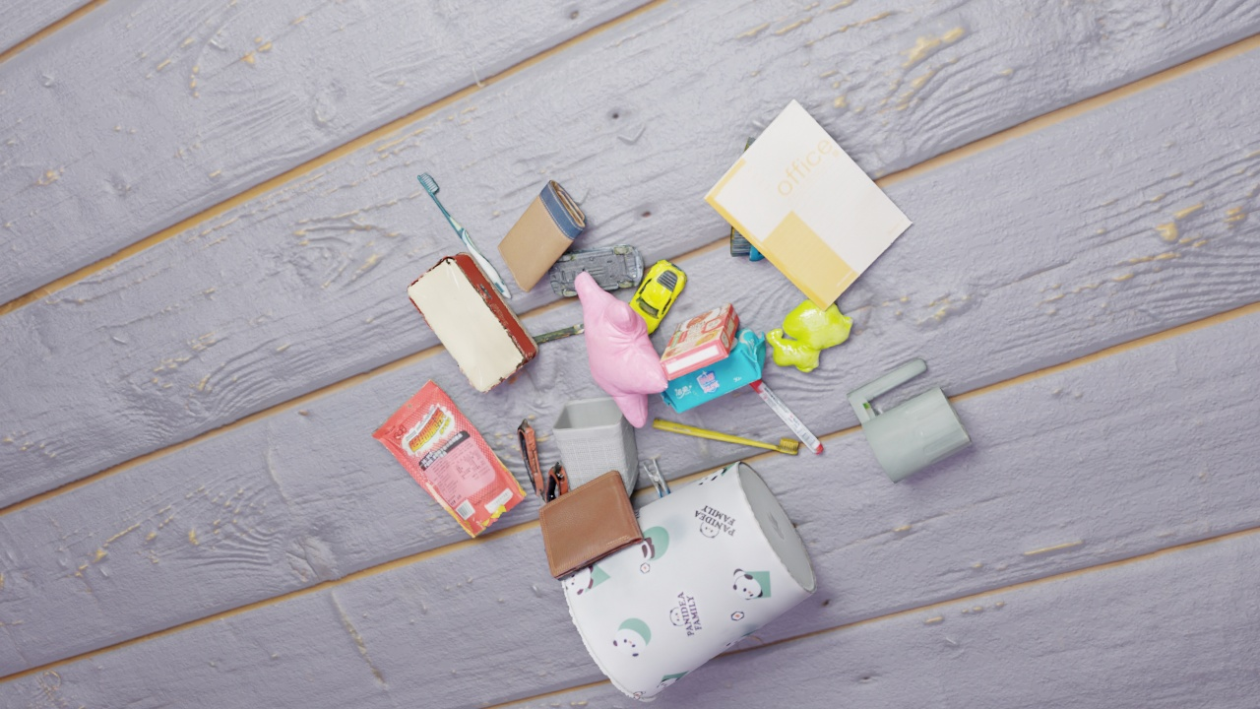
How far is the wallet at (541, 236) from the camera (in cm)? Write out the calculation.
Edge pixels: (572, 198), (511, 273)
Actual size ≈ 11.8 cm
Size in the image = sqrt((572 - 511)^2 + (273 - 198)^2) = 97 px
Focal length ≈ 900 px
Depth = focal length * actual size / size in the image = 900 * 11.8 / 97 = 109.5 cm
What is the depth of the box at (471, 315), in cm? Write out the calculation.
Edge pixels: (432, 266), (511, 376)
Actual size ≈ 17.1 cm
Size in the image = sqrt((511 - 432)^2 + (376 - 266)^2) = 135 px
Depth = focal length * actual size / size in the image = 900 * 17.1 / 135 = 114.0 cm
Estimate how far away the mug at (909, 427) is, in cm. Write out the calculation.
Edge pixels: (883, 375), (930, 464)
Actual size ≈ 12.2 cm
Size in the image = sqrt((930 - 883)^2 + (464 - 375)^2) = 101 px
Depth = focal length * actual size / size in the image = 900 * 12.2 / 101 = 108.7 cm
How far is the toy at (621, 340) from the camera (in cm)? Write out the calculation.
Edge pixels: (580, 272), (645, 424)
Actual size ≈ 19.7 cm
Size in the image = sqrt((645 - 580)^2 + (424 - 272)^2) = 165 px
Depth = focal length * actual size / size in the image = 900 * 19.7 / 165 = 107.5 cm
